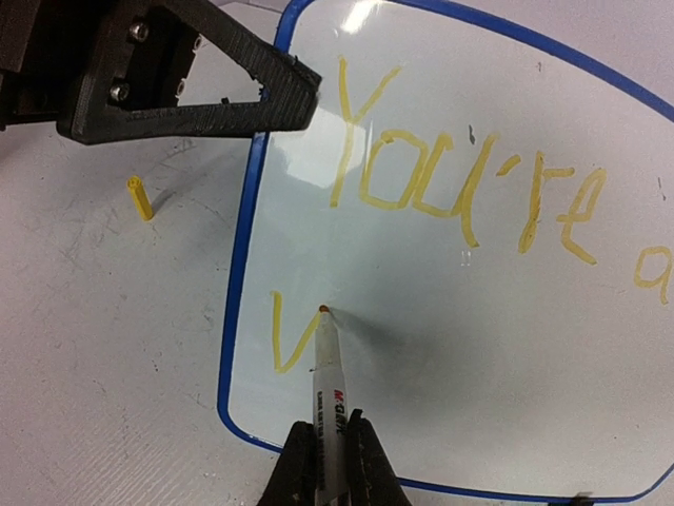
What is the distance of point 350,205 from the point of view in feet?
0.398

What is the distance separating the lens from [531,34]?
0.297ft

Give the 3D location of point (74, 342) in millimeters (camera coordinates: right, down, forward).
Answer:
(-184, 63, 212)

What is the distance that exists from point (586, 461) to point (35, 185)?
0.510 m

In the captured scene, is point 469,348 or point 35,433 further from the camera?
point 35,433

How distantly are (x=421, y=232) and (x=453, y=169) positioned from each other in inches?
0.94

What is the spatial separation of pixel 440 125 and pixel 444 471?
16.0 centimetres

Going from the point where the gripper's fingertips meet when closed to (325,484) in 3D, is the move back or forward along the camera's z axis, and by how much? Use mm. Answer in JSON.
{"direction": "back", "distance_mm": 22}

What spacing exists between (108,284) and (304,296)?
0.626 feet

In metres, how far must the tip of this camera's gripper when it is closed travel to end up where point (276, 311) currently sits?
0.060

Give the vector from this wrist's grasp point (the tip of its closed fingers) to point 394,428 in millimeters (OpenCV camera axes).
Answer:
(27, 28, 56)

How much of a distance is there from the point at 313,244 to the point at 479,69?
82 mm

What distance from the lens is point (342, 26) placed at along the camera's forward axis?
0.333 feet

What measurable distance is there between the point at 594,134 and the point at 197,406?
0.801ft

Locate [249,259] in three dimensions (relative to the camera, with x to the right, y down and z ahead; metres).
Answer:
(-0.031, 0.002, 0.135)

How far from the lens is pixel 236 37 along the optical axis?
0.098 metres

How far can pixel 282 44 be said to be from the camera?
0.350 feet

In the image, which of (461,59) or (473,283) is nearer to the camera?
(461,59)

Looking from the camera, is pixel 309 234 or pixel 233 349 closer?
pixel 309 234

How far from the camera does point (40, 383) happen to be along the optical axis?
19.0cm

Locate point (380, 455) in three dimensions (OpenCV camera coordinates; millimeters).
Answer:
(12, 48, 77)

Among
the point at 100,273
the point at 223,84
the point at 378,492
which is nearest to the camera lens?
the point at 378,492

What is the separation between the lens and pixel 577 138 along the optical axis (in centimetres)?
9.8

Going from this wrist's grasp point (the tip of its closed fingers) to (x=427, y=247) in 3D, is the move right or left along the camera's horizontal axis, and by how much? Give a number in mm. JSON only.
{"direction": "right", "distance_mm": 31}

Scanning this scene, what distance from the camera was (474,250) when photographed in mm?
118

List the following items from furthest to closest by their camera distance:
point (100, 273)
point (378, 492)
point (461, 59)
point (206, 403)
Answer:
1. point (100, 273)
2. point (206, 403)
3. point (461, 59)
4. point (378, 492)

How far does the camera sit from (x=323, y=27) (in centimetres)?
10.3
